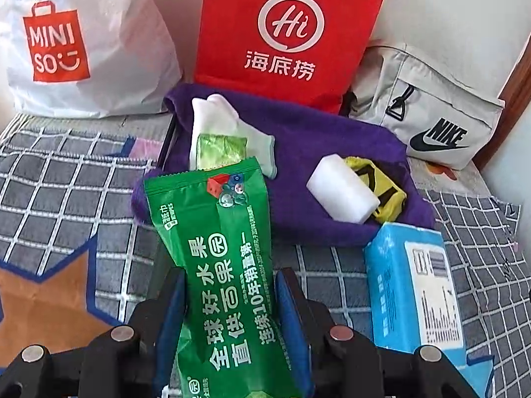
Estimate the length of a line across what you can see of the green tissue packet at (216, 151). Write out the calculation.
True size ≈ 5.2 cm
Opposite edges: (197, 151), (246, 153)
Apparent size = √((246 - 197)² + (153 - 151)²) = 49 px
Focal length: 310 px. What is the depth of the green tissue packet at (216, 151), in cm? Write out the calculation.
Depth = focal length × true size / apparent size = 310 × 5.2 / 49 = 32.9 cm
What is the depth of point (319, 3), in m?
0.312
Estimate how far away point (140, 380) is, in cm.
6.4
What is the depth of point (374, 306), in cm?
27.6
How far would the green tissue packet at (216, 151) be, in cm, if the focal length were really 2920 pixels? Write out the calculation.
Depth = focal length × true size / apparent size = 2920 × 5.2 / 49 = 309.9 cm
